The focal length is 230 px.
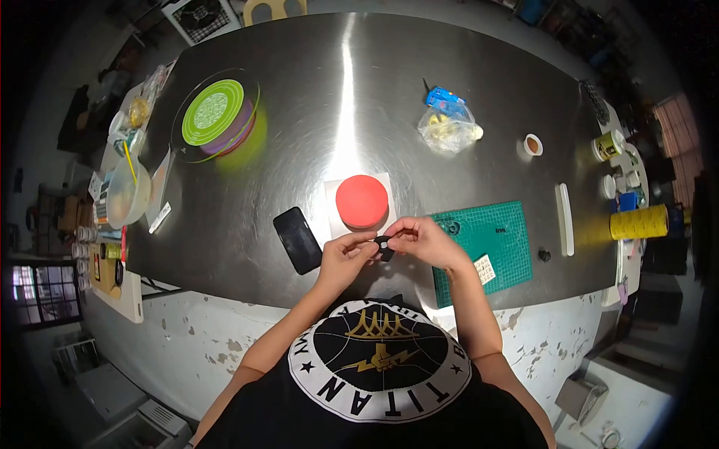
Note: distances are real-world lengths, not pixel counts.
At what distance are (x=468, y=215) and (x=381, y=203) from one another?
9.08 inches

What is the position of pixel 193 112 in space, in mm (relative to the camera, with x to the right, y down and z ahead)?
(-464, -330, 454)

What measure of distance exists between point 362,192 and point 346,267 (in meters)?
0.189

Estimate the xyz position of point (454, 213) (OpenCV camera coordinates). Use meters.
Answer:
(0.230, -0.040, 0.521)

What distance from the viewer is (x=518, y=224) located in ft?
1.693

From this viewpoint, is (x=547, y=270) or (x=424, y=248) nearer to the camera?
(x=424, y=248)

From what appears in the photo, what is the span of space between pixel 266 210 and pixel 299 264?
15.6cm

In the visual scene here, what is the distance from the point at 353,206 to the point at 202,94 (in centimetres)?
54.5

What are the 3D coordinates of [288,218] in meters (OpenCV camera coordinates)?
(-0.168, -0.027, 0.525)

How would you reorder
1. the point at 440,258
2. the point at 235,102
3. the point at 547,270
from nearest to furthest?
the point at 440,258 → the point at 235,102 → the point at 547,270

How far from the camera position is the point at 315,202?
1.742 feet

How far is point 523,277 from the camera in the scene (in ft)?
1.644

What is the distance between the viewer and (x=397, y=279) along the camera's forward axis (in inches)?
20.05

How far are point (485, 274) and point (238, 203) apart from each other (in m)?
0.649

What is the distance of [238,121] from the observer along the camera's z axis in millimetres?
541

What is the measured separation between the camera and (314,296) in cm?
32.7

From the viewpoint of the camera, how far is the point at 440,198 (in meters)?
0.528

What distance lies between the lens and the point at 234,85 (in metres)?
0.452

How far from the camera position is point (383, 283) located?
1.657 feet

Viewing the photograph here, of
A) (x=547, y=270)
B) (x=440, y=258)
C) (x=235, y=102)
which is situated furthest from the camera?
(x=547, y=270)

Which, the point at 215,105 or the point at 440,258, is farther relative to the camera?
the point at 215,105

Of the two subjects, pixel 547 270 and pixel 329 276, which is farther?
pixel 547 270

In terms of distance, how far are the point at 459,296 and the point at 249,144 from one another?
61.7cm
